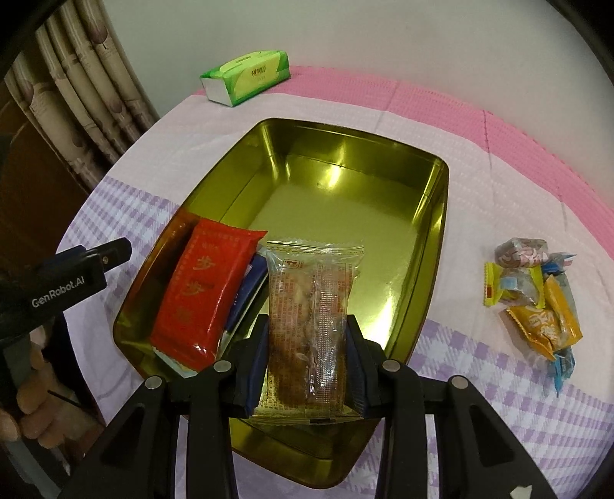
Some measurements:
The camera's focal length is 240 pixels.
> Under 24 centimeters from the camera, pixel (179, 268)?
yes
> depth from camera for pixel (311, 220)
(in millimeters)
That's 198 millimeters.
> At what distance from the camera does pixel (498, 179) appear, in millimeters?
Roughly 199 millimeters.
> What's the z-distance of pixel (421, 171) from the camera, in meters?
Approximately 0.174 meters.
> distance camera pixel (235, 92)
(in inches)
Roughly 11.7 inches from the viewpoint.
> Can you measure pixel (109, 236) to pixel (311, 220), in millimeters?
About 261 millimeters apart.
